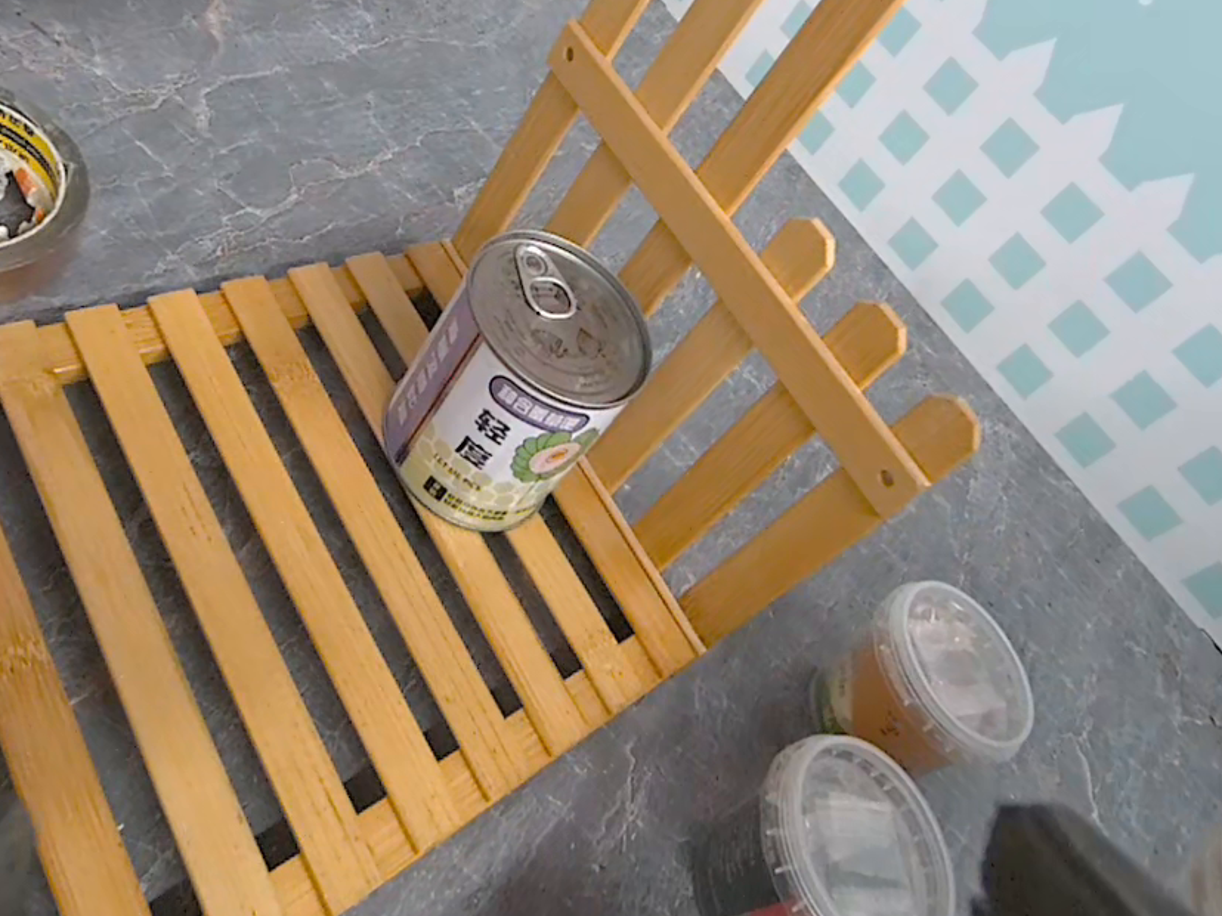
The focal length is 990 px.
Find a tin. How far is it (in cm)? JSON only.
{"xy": [526, 371], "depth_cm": 33.3}
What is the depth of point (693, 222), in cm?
36.5
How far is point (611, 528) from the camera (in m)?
0.421
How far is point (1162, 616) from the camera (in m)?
0.606
